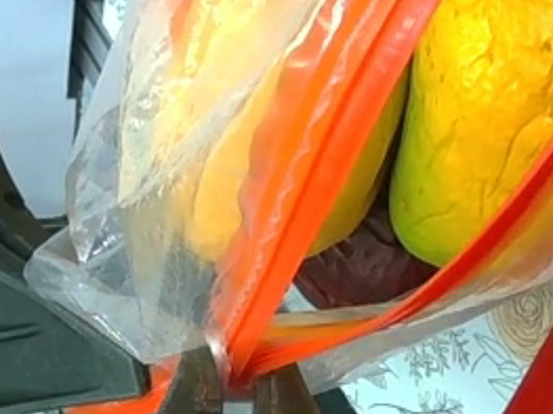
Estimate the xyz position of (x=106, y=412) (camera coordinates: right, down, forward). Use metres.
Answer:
(-0.047, 0.056, 0.221)

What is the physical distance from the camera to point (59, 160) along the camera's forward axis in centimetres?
77.8

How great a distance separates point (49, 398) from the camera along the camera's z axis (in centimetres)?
22.0

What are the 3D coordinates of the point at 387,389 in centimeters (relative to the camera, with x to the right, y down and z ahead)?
(4.7, 7.8, 34.9)

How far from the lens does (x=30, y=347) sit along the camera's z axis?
22.4 cm

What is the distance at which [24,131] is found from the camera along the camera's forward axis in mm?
745

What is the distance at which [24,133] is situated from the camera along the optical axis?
746 millimetres

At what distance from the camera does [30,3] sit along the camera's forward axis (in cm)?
67.3

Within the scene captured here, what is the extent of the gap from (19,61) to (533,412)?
619 mm

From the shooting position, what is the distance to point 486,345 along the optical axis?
0.963 ft

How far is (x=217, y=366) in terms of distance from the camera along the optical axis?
0.129 m

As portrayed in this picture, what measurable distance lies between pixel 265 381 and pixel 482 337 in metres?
0.190

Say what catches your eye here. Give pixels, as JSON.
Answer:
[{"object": "orange-red zipper", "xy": [392, 38]}]
